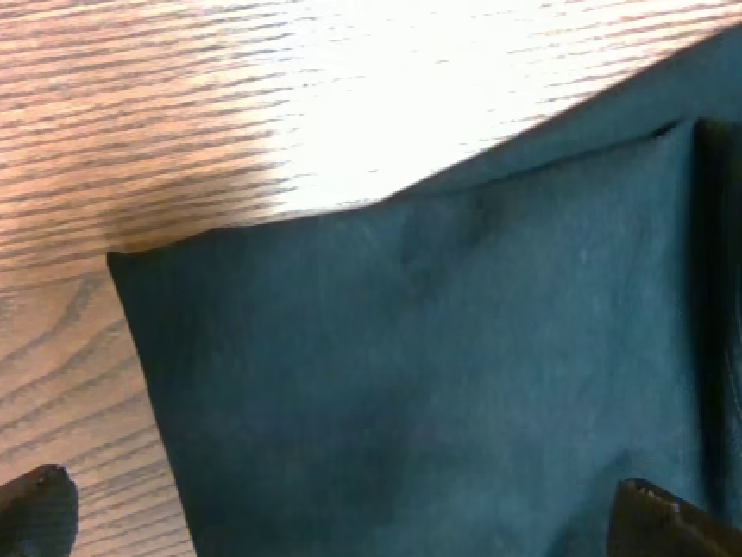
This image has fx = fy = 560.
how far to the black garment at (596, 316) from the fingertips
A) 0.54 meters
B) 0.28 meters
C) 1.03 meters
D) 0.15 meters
D)
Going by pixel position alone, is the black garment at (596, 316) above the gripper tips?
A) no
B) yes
B)
